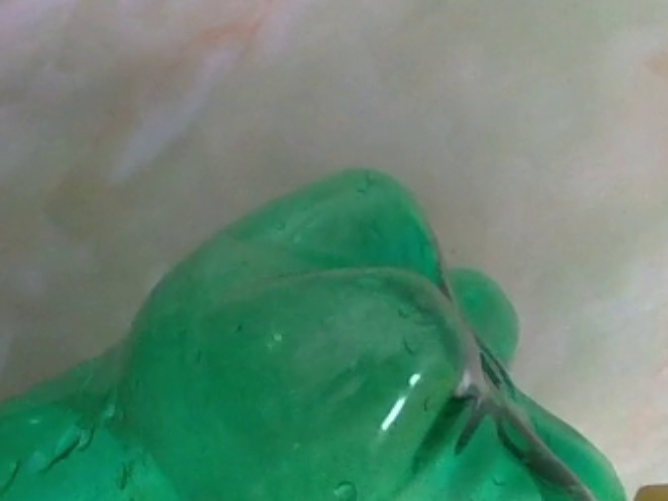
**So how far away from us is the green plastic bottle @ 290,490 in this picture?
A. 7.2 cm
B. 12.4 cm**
A.

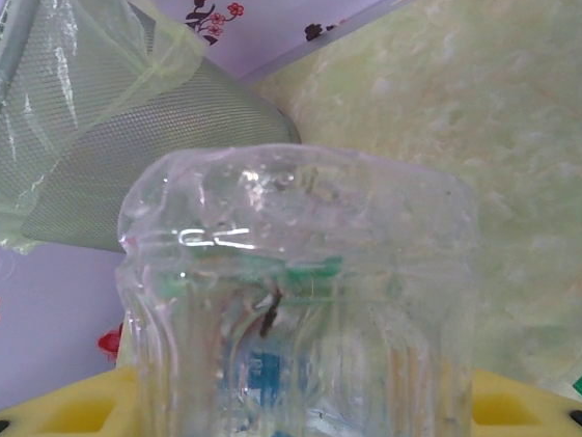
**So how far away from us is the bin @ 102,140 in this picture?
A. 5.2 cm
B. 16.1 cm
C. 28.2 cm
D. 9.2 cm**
C.

